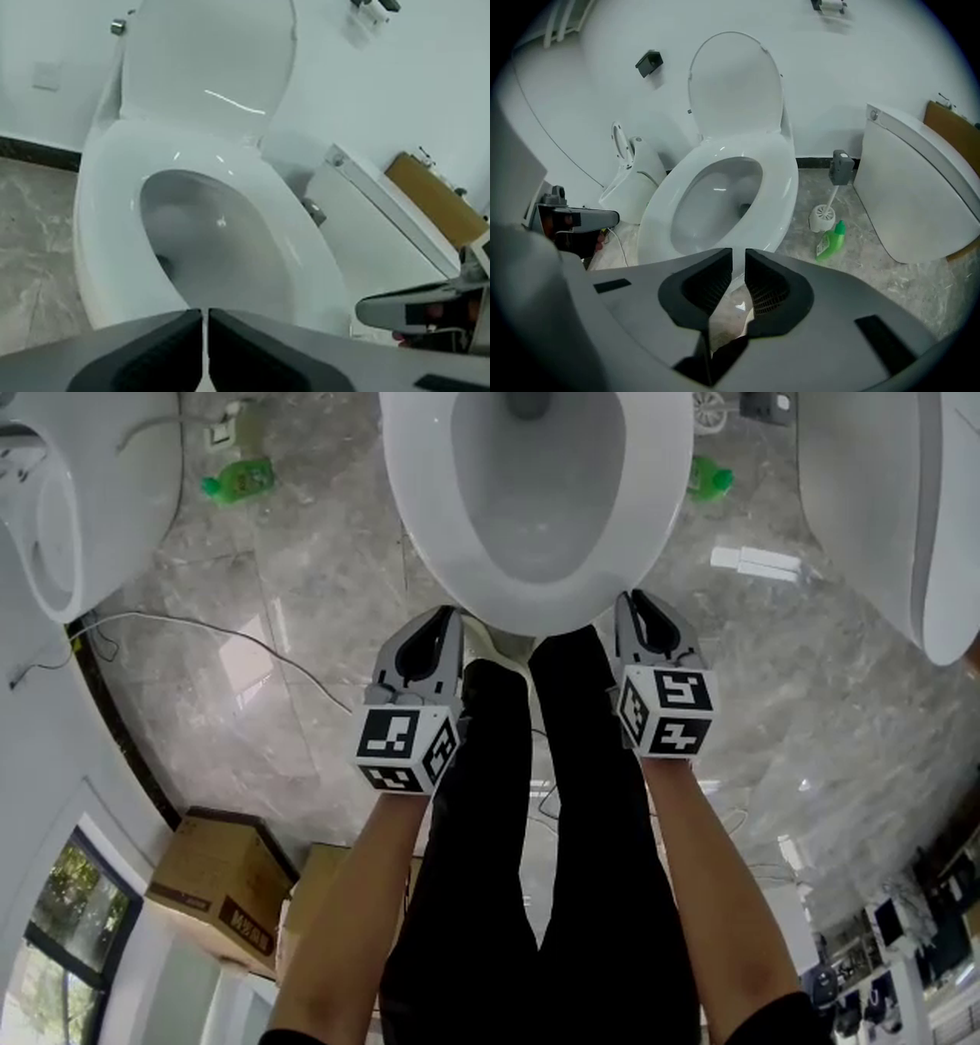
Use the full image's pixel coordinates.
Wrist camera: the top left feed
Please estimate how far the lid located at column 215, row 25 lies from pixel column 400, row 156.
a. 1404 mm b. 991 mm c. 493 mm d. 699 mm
a

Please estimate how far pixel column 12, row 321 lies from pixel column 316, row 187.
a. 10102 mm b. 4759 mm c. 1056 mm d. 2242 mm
c

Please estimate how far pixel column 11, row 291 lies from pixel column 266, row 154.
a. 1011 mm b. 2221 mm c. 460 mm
a

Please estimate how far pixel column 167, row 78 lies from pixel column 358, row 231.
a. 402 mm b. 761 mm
b

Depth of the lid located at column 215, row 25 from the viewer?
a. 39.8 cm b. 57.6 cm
a

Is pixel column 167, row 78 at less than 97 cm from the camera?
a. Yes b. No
a

